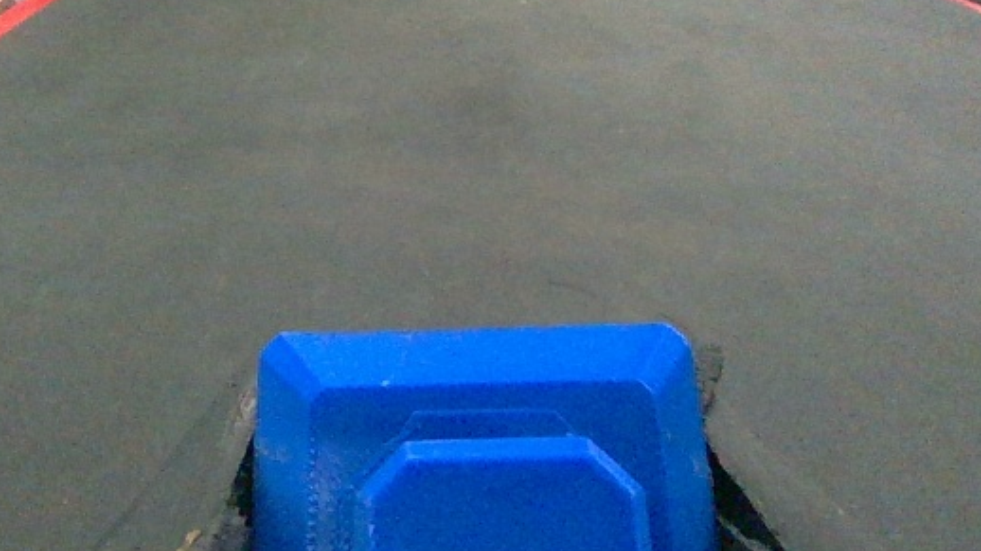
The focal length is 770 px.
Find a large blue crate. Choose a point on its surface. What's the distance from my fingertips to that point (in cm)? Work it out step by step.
Where the fingertips would meet: at (471, 376), depth ≈ 10.0 cm
Large blue crate: at (491, 481), depth ≈ 6.6 cm
Forward = object depth - fingertip depth = 6.6 - 10.0 = -3.4 cm
Right of the fingertips ≈ -0.1 cm
Down from the fingertips ≈ 0.1 cm
Straight-line distance = √(forward² + right² + down²) = √((-3.4)² + (-0.1)² + 0.1²) = 3.4 cm
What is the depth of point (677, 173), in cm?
62.4
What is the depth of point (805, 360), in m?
0.43
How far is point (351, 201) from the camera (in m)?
0.57
